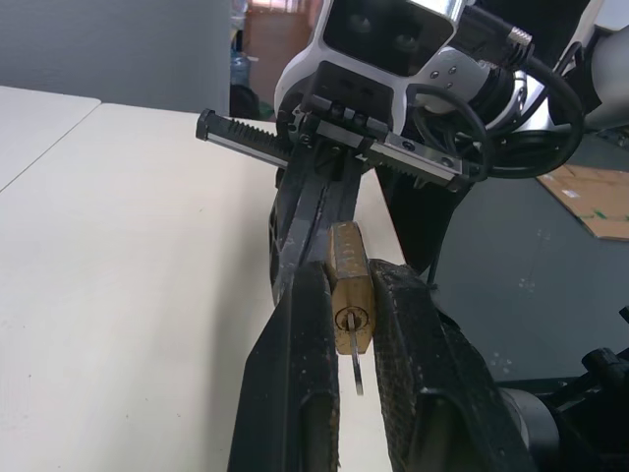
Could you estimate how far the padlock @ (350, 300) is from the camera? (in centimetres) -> I'd say 9.1 cm.
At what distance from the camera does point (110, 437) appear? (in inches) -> About 8.2 in.
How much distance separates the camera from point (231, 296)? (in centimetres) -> It's 29.5 cm away.
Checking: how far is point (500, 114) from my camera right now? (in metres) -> About 0.278 m from the camera.
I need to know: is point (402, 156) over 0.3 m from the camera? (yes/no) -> no
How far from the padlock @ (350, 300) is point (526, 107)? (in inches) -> Somewhere around 10.1 in.
